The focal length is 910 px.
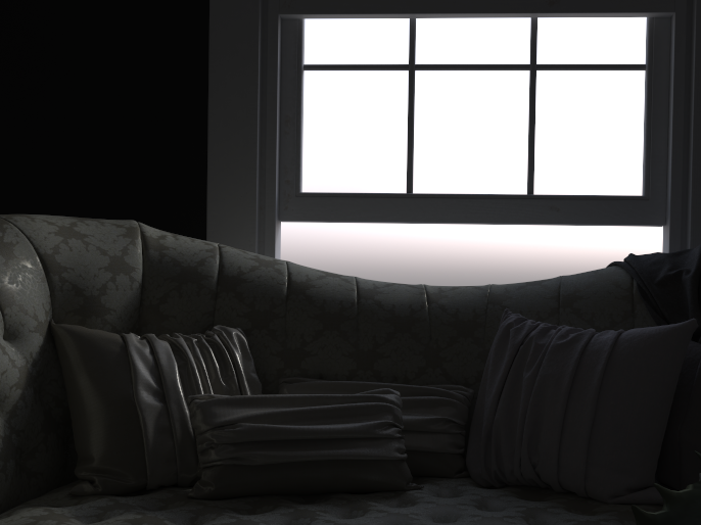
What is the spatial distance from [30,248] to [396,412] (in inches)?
40.6

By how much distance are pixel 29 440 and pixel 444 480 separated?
3.37 feet

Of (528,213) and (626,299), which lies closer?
(626,299)

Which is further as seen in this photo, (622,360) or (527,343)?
(527,343)

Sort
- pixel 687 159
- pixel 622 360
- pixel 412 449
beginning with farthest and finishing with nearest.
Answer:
pixel 687 159 > pixel 412 449 > pixel 622 360

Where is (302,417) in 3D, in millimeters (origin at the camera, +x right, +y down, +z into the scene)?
(-114, 370, 2156)

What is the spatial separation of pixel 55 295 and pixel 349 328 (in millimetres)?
801

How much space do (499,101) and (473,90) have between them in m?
0.10

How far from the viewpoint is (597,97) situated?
318 cm

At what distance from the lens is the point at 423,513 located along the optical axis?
1.97 meters

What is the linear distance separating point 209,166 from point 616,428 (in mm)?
1750

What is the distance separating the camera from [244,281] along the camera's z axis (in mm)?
2656

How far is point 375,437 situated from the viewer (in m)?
2.16

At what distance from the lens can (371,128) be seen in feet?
10.7

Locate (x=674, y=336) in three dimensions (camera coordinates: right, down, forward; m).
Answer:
(0.79, 0.18, 2.16)

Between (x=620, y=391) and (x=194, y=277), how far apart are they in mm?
1230

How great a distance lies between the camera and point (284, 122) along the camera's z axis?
10.8 feet

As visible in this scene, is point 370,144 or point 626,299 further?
point 370,144

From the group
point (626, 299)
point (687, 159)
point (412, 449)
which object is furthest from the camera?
point (687, 159)

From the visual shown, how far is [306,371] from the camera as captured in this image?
256cm

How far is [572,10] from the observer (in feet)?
10.2

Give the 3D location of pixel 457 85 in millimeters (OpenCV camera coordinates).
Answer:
(380, -628, 3242)

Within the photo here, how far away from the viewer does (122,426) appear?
2165 mm
